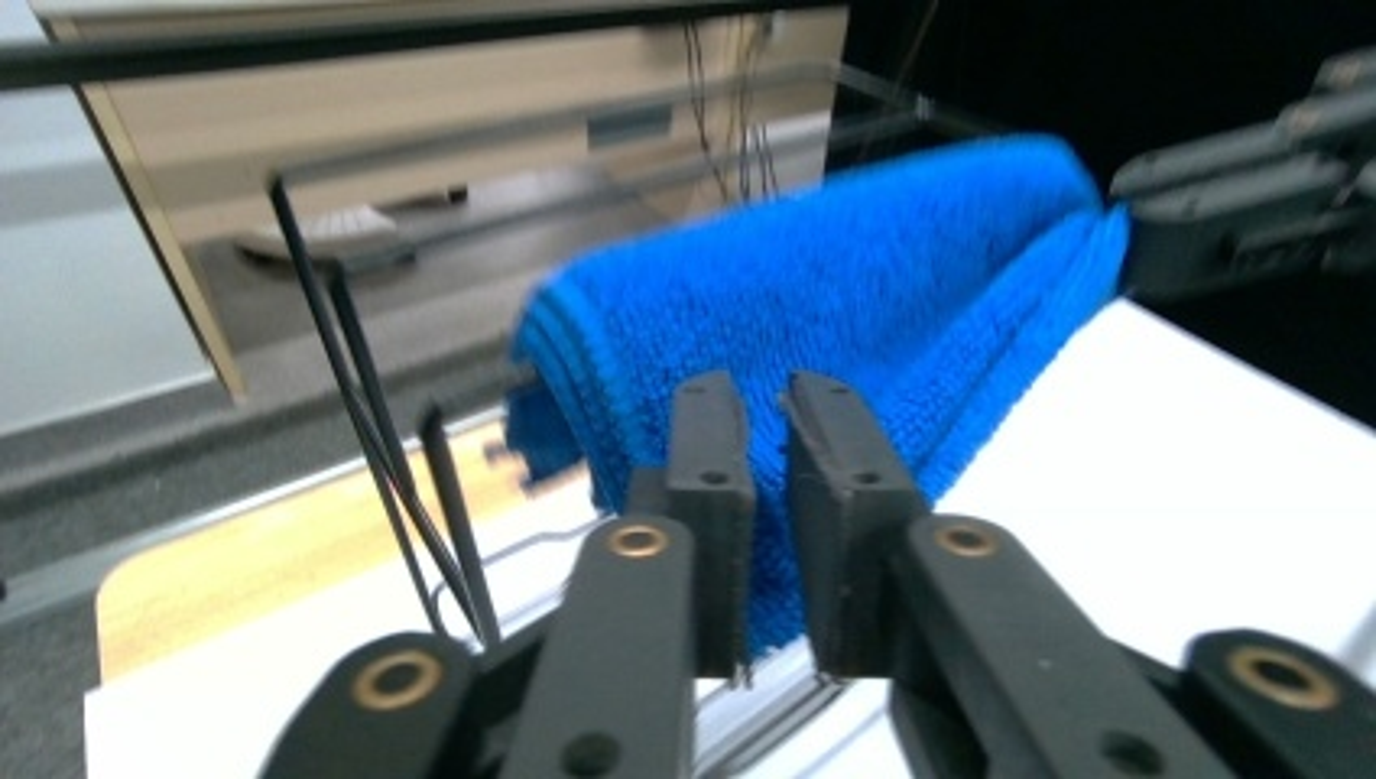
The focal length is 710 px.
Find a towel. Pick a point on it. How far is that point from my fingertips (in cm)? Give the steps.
Where the fingertips would meet: at (748, 436), depth ≈ 11.4 cm
Towel: at (845, 306), depth ≈ 15.0 cm
Ahead = object depth − fingertip depth = 15.0 − 11.4 = 3.6 cm
Right of the fingertips ≈ 2.4 cm
Down from the fingertips ≈ -2.5 cm
Straight-line distance = √(ahead² + right² + down²) = √(3.6² + 2.4² + (-2.5)²) = 5.0 cm
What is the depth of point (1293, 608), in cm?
41.2
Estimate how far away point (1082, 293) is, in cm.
15.5
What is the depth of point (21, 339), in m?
1.083
